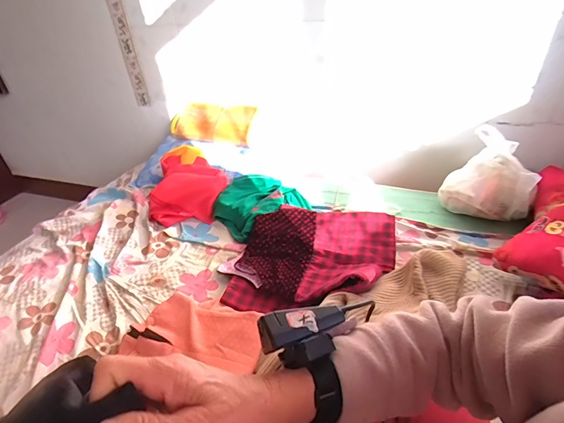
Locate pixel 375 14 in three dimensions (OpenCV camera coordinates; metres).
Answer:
(0.227, -0.479, 0.853)

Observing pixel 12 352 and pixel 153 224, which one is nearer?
pixel 12 352

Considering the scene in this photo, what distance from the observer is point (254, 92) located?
4.685 feet

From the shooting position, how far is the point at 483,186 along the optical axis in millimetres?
1026

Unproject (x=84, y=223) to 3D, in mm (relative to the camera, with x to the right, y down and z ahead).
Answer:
(-621, 37, 1105)

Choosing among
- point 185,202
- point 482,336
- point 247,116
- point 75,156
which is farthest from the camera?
point 75,156

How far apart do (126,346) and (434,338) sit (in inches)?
25.29

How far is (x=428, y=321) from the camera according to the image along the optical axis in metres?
0.323

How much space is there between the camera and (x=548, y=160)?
3.843ft

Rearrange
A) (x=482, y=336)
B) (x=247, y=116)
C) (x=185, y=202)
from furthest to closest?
(x=247, y=116), (x=185, y=202), (x=482, y=336)

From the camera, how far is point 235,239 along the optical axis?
3.335ft

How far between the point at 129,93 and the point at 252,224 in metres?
0.845

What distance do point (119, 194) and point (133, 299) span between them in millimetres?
488

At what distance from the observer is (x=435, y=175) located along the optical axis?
145.2 cm

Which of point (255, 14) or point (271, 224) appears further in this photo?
point (255, 14)

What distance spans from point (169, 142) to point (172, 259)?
530 mm

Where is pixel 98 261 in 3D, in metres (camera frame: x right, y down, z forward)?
(-0.499, 0.135, 0.954)

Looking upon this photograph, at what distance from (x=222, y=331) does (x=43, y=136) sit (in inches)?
63.06

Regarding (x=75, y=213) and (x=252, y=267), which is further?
(x=75, y=213)

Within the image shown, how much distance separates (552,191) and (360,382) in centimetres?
100.3

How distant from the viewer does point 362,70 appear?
1073 millimetres

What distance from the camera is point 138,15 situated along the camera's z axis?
1.207 metres

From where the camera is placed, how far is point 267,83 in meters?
1.386
